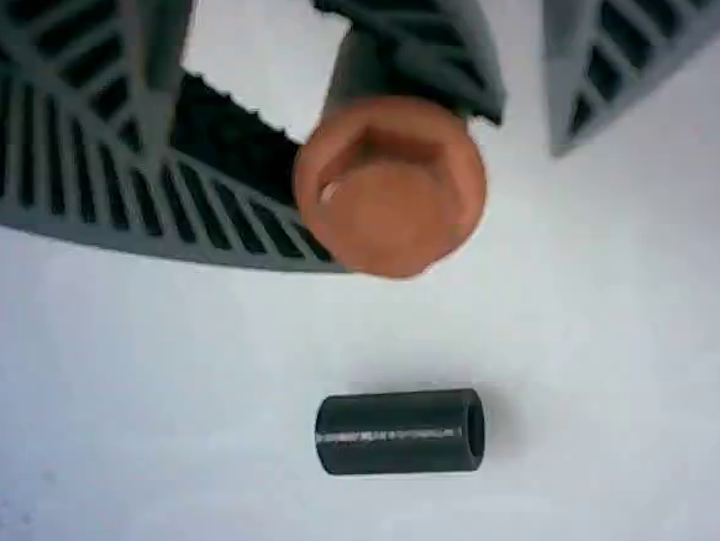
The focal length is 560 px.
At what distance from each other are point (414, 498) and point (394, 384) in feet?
0.144

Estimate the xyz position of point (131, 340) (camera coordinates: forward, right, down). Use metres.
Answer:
(0.210, -0.086, 0.026)

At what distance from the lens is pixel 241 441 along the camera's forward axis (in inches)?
8.36

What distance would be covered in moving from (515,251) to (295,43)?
0.145 meters

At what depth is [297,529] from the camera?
0.210 m

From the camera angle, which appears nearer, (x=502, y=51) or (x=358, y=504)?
(x=358, y=504)

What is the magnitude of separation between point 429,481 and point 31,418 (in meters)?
0.152

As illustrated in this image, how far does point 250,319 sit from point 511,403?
0.118 metres

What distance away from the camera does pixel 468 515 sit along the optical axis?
22.9 cm

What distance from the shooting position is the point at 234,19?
0.263 metres

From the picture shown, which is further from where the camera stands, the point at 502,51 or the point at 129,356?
the point at 502,51

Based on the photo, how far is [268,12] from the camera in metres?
0.270

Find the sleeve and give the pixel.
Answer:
(399, 431)

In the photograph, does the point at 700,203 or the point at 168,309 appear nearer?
the point at 168,309

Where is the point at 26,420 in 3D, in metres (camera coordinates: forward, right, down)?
(0.199, -0.119, 0.054)

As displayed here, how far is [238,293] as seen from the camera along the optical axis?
227 millimetres

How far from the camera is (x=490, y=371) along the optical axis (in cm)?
24.9

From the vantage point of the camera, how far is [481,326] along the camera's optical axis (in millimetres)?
253
